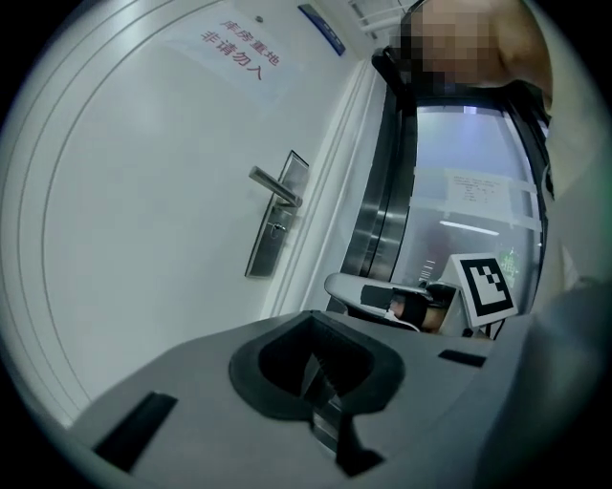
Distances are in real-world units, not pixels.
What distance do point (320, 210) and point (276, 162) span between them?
17.4 centimetres

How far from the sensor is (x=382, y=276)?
23.23 inches

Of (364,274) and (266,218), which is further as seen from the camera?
(364,274)

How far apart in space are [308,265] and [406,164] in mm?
753

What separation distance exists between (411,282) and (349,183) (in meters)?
0.484

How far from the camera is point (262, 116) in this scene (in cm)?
25.4

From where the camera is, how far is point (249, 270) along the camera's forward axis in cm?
32.5

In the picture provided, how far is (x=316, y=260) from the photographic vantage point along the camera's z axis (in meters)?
0.424

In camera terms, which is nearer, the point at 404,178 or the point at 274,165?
the point at 274,165

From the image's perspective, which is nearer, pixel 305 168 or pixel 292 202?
pixel 292 202

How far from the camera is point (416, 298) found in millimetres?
101

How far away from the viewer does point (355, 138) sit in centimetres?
43.7

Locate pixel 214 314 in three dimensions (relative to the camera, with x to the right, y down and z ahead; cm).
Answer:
(-21.6, 16.6, 28.2)

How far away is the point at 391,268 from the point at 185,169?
0.740 meters

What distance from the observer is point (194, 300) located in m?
0.246

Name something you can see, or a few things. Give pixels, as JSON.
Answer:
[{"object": "printed notice", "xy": [240, 53]}]

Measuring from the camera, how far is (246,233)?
306 mm

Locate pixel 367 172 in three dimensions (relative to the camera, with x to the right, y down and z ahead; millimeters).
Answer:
(278, -332, 602)
